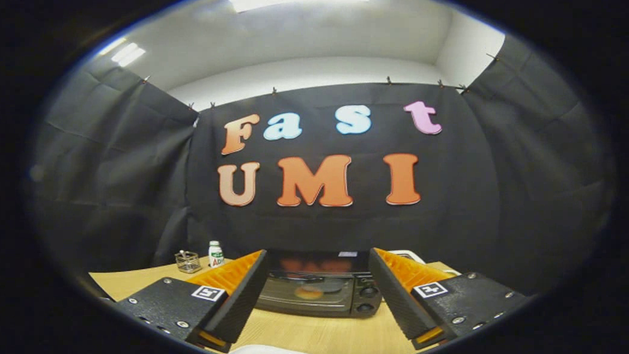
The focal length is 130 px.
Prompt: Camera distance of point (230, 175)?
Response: approximately 78.6cm

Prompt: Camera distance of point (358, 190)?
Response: approximately 82.2cm

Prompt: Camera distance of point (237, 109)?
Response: approximately 83.2cm

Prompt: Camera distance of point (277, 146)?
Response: approximately 87.0cm

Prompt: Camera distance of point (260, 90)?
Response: approximately 111.3cm

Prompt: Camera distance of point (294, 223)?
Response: approximately 83.5cm

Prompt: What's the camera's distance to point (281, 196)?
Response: approximately 85.2cm

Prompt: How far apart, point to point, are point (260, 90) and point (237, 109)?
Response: approximately 48.7cm

